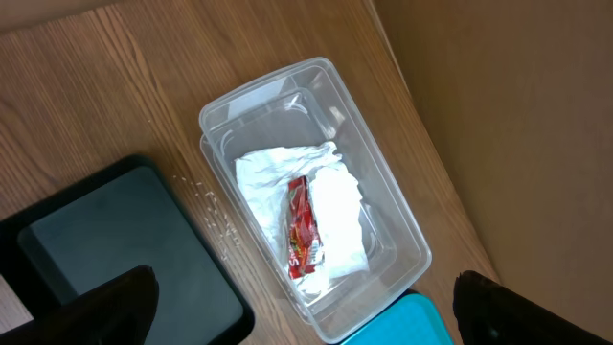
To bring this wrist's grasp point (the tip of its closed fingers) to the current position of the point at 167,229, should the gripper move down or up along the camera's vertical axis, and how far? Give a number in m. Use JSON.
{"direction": "down", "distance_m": 0.040}

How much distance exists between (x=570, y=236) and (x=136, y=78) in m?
0.63

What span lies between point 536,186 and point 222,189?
0.45m

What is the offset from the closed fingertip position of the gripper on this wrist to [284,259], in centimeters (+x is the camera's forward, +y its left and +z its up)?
(32.5, 3.0, -8.2)

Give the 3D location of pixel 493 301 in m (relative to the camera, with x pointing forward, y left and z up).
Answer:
(0.076, -0.046, -0.032)

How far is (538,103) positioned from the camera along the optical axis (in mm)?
390

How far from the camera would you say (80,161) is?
15.25 inches

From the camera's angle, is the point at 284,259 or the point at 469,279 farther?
the point at 284,259

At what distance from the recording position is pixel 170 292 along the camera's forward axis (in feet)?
1.32

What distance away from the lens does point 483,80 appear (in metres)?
0.44

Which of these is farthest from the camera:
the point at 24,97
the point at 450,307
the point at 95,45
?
the point at 450,307

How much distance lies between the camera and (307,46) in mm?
503

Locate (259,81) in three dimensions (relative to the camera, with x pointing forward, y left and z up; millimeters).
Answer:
(370, 58, 109)

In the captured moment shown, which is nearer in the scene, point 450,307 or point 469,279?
point 469,279

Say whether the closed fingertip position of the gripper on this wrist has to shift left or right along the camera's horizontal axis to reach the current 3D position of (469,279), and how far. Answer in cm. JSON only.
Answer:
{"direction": "right", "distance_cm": 4.7}

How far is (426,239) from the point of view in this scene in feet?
1.78

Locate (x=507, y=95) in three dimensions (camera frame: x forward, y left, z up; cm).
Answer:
(42.1, -27.2, 10.7)

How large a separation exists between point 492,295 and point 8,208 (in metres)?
0.49

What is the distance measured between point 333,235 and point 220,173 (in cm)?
18.6

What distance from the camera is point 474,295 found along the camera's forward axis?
8.5 cm

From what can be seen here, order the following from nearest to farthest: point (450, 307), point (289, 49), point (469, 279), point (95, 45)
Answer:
point (469, 279)
point (95, 45)
point (289, 49)
point (450, 307)

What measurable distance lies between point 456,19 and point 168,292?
1.797ft

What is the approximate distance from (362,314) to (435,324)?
8.41 inches

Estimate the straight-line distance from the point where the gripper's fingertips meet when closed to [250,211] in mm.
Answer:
324

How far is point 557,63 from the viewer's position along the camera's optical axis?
1.162ft

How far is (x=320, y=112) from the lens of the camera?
0.48 m

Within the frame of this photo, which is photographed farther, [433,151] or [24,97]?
[433,151]
